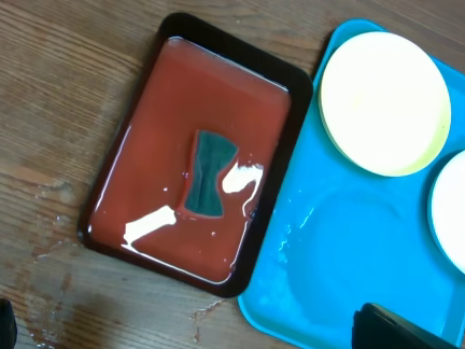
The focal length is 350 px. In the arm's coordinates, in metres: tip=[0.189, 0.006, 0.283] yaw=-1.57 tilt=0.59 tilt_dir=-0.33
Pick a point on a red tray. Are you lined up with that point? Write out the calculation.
Red tray: at (163, 151)
Where the gripper would land: (127, 251)
Gap right in the image ~ 0.037 m
Gap up in the image ~ 0.111 m
Image right, in the arm's axes = (cos(yaw), sin(yaw)) = (cos(-1.57), sin(-1.57)) = (0.001, -1.000)
Image up, in the arm's axes = (-sin(yaw), cos(yaw)) = (1.000, 0.001)
Move = gap right * image right + gap up * image up = 0.037 * (0.001, -1.000) + 0.111 * (1.000, 0.001) = (0.111, -0.037) m
Goal = tip + move = (0.189, 0.006) + (0.111, -0.037) = (0.300, -0.031) m
Distance to move = sqrt(0.111**2 + (-0.037)**2) = 0.117 m
Lined up (within 0.02 m)? 0.117 >= 0.02, so no
